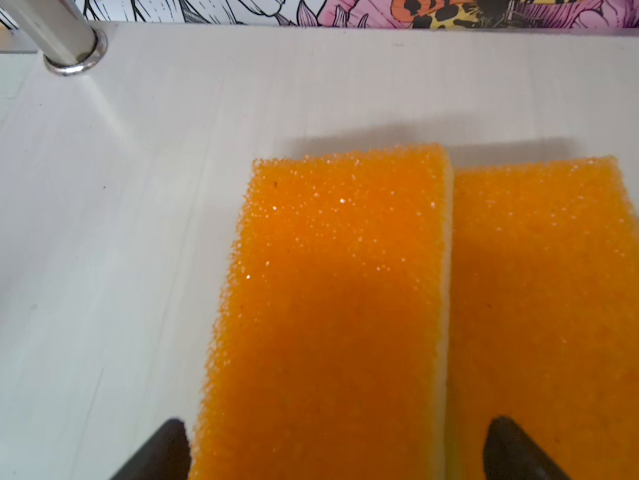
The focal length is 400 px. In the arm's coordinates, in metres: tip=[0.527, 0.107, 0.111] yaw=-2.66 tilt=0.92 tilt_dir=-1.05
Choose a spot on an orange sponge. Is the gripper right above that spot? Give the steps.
Orange sponge: pixel (320, 317)
Where the gripper would land: (346, 431)
Offset right in the image ≈ -0.007 m
Offset up in the image ≈ 0.028 m
Image right, in the arm's axes = (cos(yaw), sin(yaw)) = (cos(-2.66), sin(-2.66)) = (-0.886, -0.463)
Image up, in the arm's axes = (-sin(yaw), cos(yaw)) = (0.463, -0.886)
Move = offset right · image right + offset up · image up = -0.007 · (-0.886, -0.463) + 0.028 · (0.463, -0.886) = (0.019, -0.022) m
Goal = tip + move = (0.527, 0.107) + (0.019, -0.022) = (0.546, 0.085) m
Distance to move = √(0.019² + (-0.022)²) = 0.029 m
Lined up (within 0.02 m)? 0.029 ≥ 0.02, so no
